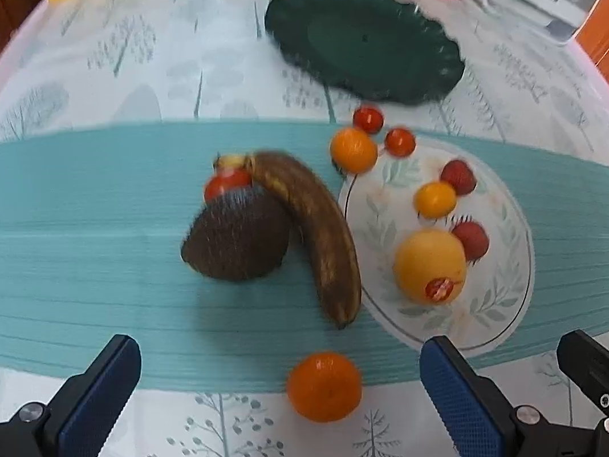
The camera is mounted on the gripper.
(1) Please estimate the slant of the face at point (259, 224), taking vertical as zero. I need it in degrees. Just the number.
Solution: 63
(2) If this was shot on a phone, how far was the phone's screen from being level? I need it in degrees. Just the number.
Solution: 25
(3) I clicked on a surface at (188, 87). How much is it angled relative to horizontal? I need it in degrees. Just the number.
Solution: 0
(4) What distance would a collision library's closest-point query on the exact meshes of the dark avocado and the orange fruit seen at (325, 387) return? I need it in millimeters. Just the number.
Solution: 58
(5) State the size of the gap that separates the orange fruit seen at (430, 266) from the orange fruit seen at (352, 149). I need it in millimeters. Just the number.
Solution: 70
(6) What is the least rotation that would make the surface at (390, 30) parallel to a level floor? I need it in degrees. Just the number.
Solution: 4
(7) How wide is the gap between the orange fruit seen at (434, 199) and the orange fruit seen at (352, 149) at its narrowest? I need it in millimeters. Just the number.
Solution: 43
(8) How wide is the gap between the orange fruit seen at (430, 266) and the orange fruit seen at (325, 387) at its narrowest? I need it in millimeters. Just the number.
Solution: 64
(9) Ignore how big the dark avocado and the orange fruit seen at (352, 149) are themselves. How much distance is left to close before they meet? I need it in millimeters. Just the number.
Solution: 76
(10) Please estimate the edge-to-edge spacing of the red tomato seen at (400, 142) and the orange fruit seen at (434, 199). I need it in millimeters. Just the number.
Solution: 37
